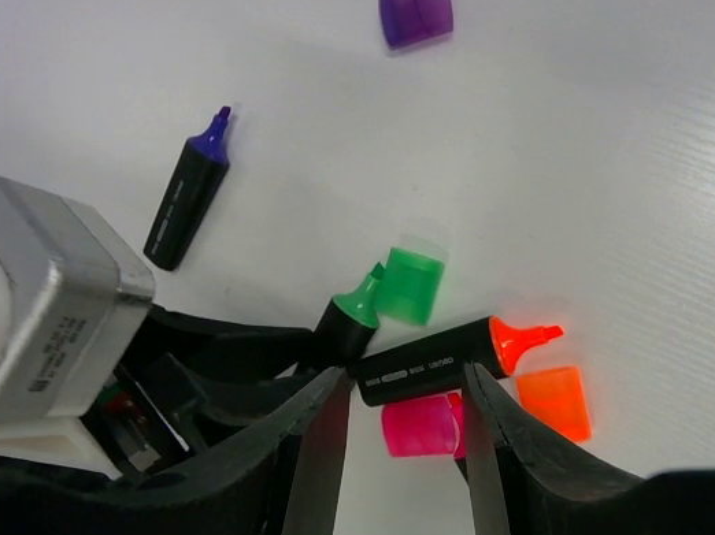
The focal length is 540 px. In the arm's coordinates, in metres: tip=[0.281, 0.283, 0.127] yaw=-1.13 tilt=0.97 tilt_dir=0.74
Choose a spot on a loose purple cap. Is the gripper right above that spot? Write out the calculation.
Loose purple cap: pixel (417, 10)
Where the gripper would land: (492, 358)
Gap right in the picture ≈ -0.029 m
Gap up in the picture ≈ 0.153 m
Picture right, in the arm's axes = (cos(yaw), sin(yaw)) = (cos(-1.13), sin(-1.13)) = (0.427, -0.904)
Picture up, in the arm's axes = (-sin(yaw), cos(yaw)) = (0.904, 0.427)
Move = gap right · picture right + gap up · picture up = -0.029 · (0.427, -0.904) + 0.153 · (0.904, 0.427) = (0.126, 0.092) m
Goal = tip + move = (0.281, 0.283) + (0.126, 0.092) = (0.407, 0.375) m
Distance to move = √(0.126² + 0.092²) = 0.156 m
Lined up (within 0.02 m)? 0.156 ≥ 0.02, so no
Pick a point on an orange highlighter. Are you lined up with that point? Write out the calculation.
Orange highlighter: pixel (428, 370)
Where the gripper would land: (492, 358)
Gap right in the picture ≈ -0.031 m
Gap up in the picture ≈ -0.005 m
Picture right, in the arm's axes = (cos(yaw), sin(yaw)) = (cos(-1.13), sin(-1.13)) = (0.427, -0.904)
Picture up, in the arm's axes = (-sin(yaw), cos(yaw)) = (0.904, 0.427)
Move = gap right · picture right + gap up · picture up = -0.031 · (0.427, -0.904) + (-0.005) · (0.904, 0.427) = (-0.018, 0.026) m
Goal = tip + move = (0.281, 0.283) + (-0.018, 0.026) = (0.263, 0.309) m
Distance to move = √((-0.018)² + 0.026²) = 0.032 m
Lined up (within 0.02 m)? 0.032 ≥ 0.02, so no
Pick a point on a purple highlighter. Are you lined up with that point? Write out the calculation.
Purple highlighter: pixel (188, 208)
Where the gripper would land: (492, 358)
Gap right in the picture ≈ -0.171 m
Gap up in the picture ≈ 0.081 m
Picture right, in the arm's axes = (cos(yaw), sin(yaw)) = (cos(-1.13), sin(-1.13)) = (0.427, -0.904)
Picture up, in the arm's axes = (-sin(yaw), cos(yaw)) = (0.904, 0.427)
Move = gap right · picture right + gap up · picture up = -0.171 · (0.427, -0.904) + 0.081 · (0.904, 0.427) = (0.000, 0.189) m
Goal = tip + move = (0.281, 0.283) + (0.000, 0.189) = (0.281, 0.472) m
Distance to move = √(0.000² + 0.189²) = 0.189 m
Lined up (within 0.02 m)? 0.189 ≥ 0.02, so no
